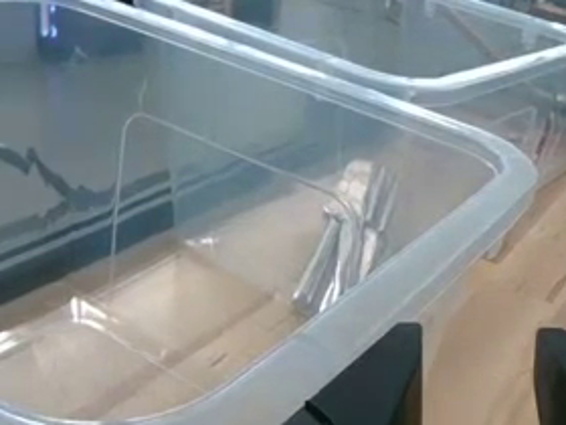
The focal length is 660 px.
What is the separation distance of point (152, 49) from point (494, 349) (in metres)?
0.236

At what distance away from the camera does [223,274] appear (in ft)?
1.329

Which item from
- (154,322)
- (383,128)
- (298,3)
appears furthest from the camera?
(298,3)

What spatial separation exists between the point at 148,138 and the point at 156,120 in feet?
0.055

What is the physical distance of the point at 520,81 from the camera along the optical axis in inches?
13.15

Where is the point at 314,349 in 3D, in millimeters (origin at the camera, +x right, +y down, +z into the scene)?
(6, 27, 129)

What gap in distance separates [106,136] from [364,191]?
0.539 ft

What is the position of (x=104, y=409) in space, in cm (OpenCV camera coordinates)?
(-7.6, 8.7, 30.2)

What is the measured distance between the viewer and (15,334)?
0.343 metres

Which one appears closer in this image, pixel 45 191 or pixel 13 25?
pixel 13 25

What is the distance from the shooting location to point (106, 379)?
0.320 metres

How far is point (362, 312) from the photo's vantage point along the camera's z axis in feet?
0.457

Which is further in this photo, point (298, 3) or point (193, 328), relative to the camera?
point (298, 3)

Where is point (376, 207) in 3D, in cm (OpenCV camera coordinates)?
(4.1, -0.2, 28.1)

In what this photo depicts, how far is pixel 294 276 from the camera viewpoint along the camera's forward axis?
1.189 ft

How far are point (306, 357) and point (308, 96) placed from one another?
0.172 meters

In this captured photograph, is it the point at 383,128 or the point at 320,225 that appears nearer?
the point at 383,128

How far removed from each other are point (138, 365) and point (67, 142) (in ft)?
0.407

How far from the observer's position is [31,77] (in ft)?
1.102

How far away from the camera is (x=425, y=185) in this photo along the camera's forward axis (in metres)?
0.249

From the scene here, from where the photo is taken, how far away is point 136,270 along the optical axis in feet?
1.319

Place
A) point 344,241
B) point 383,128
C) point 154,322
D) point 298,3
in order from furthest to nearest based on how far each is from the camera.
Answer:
point 298,3 > point 154,322 > point 344,241 > point 383,128

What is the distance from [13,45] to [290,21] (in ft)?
0.651
